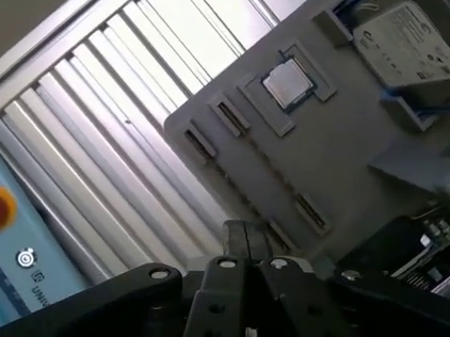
(1) Estimate the small square silver processor chip's real width, not how big it looks in the image. Answer in centimetres.
Solution: 3.3
(2) Estimate how far from the lens the small square silver processor chip is. Answer in centimetres.
Solution: 35.5
